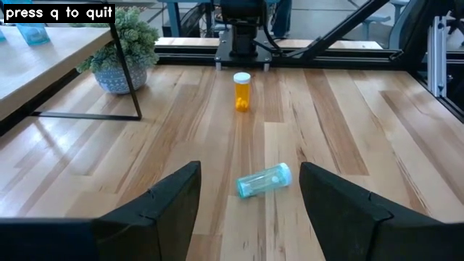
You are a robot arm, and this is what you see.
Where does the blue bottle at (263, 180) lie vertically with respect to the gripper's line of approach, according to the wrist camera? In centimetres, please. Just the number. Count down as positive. 9.1
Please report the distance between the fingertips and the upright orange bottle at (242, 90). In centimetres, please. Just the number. 28.7
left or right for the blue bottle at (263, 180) right
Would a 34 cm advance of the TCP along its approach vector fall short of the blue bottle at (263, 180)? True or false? false
